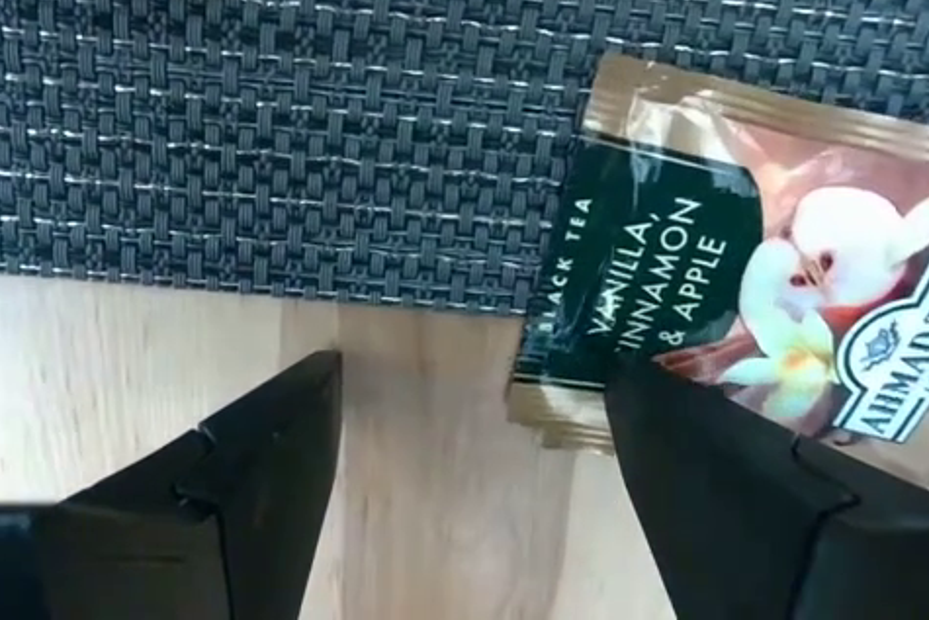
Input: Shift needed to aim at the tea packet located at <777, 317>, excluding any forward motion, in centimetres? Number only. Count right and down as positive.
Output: [+4, -1]
